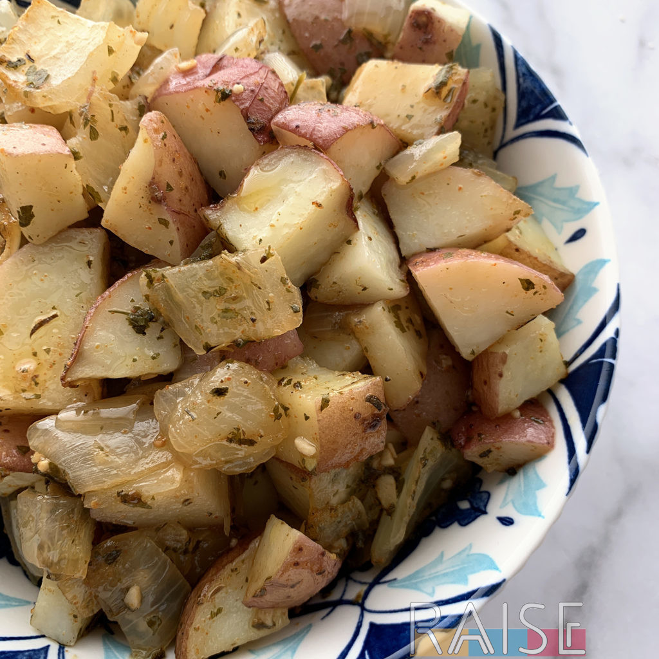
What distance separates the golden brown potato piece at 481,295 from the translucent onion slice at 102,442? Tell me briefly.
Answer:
About 8.6 cm.
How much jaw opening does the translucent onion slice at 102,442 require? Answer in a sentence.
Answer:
It measures about 1.8 cm.
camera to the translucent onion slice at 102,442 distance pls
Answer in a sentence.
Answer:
The camera is 19.8 cm from the translucent onion slice at 102,442.
